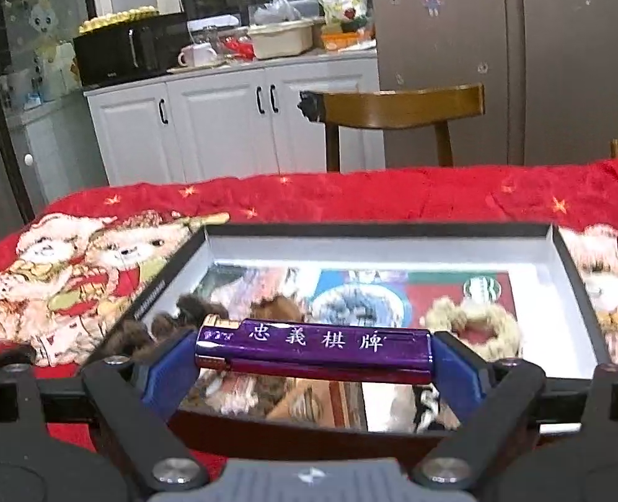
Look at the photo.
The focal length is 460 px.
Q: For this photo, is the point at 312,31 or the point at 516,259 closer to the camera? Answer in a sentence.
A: When the point at 312,31 and the point at 516,259 are compared by distance to the camera, the closer is the point at 516,259.
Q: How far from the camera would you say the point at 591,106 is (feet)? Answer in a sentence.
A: The camera sees the point at 591,106 at a depth of 4 ft.
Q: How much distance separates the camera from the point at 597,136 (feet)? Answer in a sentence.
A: The camera is separated from the point at 597,136 by 4 ft.
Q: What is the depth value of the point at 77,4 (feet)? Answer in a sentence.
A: The depth of the point at 77,4 is 6 ft.
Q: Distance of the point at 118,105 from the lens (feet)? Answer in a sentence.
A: Measured from the camera, the point at 118,105 is 6 ft away.
